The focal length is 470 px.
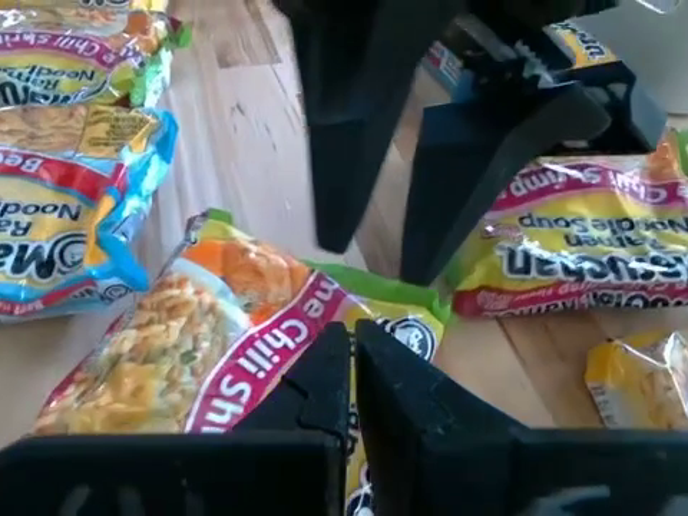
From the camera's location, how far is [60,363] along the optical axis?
0.543 ft

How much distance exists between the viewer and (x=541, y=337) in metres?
0.20

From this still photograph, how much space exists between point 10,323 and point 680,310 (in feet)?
0.93

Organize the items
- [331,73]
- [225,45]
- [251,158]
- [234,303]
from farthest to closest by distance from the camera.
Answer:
1. [225,45]
2. [251,158]
3. [234,303]
4. [331,73]

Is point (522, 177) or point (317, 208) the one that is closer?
point (317, 208)

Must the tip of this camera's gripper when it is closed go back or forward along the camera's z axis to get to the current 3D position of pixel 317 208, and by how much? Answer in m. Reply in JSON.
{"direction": "forward", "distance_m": 0.026}

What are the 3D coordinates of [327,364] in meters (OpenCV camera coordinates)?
(-0.003, 0.018, 0.080)

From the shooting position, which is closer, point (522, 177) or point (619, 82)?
point (619, 82)

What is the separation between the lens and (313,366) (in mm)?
79

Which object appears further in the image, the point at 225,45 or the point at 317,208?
the point at 225,45

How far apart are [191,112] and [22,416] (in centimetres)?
19.2

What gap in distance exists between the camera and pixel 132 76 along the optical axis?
0.777 feet

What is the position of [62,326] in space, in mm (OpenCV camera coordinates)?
(-112, 27, 175)

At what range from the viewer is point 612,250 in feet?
0.62

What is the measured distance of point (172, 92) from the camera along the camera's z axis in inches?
11.39

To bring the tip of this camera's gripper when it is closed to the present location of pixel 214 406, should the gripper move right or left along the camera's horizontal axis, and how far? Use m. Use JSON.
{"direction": "left", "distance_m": 0.039}

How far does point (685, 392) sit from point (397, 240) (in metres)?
0.12

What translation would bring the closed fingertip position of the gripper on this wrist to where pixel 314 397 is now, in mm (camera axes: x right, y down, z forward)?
(-6, 1, -41)

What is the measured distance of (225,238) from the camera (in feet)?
0.56

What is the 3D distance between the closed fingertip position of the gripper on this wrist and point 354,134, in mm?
54

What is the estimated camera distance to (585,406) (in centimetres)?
18.0

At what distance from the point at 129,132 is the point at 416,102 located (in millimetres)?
180

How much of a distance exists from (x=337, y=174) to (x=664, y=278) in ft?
0.45

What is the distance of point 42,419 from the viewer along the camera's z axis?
0.13 meters

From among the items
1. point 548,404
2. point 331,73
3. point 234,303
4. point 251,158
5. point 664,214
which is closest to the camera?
point 331,73

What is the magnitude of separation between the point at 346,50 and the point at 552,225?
0.367ft

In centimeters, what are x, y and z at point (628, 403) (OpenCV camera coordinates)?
(9.4, 4.8, 16.1)
